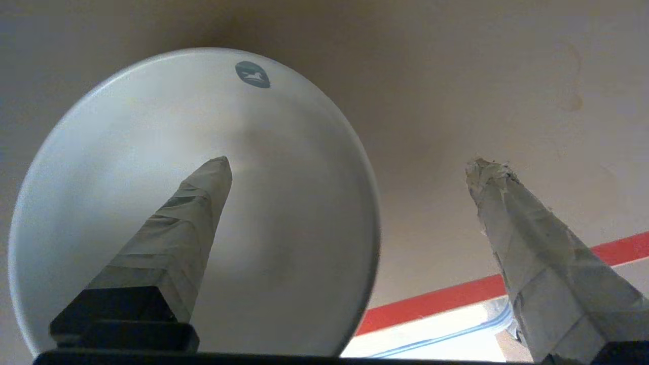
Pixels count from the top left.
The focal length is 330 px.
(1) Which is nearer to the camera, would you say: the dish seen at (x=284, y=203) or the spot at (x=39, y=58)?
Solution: That would be the dish seen at (x=284, y=203).
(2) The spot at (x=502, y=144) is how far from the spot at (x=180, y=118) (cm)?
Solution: About 14.9 cm apart.
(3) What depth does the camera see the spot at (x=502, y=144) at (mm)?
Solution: Its depth is about 157 mm.
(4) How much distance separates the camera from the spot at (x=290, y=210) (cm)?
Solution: It's roughly 15.5 cm from the lens.
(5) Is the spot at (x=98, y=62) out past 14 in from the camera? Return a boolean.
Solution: false
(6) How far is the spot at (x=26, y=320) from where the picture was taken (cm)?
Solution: The depth is 9.9 cm.
